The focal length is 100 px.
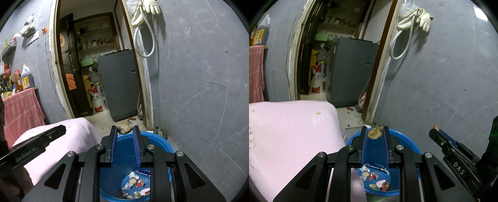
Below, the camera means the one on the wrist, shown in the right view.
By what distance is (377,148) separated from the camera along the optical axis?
1.392 ft

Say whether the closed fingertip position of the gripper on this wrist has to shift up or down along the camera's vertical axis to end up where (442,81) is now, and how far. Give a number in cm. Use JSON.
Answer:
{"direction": "up", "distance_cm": 18.0}

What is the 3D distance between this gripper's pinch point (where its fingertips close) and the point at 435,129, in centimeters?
11.0

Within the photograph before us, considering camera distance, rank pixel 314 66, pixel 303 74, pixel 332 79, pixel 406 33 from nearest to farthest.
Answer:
1. pixel 406 33
2. pixel 332 79
3. pixel 303 74
4. pixel 314 66

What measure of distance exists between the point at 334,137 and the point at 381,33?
52.26 inches

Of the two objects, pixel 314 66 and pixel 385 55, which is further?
pixel 314 66

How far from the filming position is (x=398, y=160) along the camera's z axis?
0.07 m

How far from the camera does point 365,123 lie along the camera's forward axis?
104.1cm

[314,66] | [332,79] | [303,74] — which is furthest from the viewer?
[314,66]

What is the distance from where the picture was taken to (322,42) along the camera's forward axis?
1.14 m

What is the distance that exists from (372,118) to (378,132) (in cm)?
89.3

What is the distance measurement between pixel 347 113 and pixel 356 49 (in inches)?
29.76

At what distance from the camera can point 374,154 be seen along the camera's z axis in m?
0.44

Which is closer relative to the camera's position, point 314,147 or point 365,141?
point 365,141

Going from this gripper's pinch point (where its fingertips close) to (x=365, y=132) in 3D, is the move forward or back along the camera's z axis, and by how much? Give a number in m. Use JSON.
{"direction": "back", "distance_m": 0.026}

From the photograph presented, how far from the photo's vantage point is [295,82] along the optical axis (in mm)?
489

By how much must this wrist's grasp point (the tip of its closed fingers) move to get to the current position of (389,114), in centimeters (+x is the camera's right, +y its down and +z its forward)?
(15.0, 5.7, 77.9)

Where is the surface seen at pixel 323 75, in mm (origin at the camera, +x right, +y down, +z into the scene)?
(-828, -481, 1338)

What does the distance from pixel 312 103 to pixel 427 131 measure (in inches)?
26.57

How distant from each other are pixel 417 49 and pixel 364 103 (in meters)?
0.75

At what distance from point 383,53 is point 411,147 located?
725 millimetres

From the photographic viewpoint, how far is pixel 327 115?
24.0cm

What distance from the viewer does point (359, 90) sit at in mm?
1194

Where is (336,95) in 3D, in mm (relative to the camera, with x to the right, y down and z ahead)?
(-450, -114, 1065)

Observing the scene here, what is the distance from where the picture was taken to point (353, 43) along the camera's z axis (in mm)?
846

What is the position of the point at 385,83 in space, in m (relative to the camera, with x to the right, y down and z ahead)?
(0.103, -0.189, 0.850)

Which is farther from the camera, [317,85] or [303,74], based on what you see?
[317,85]
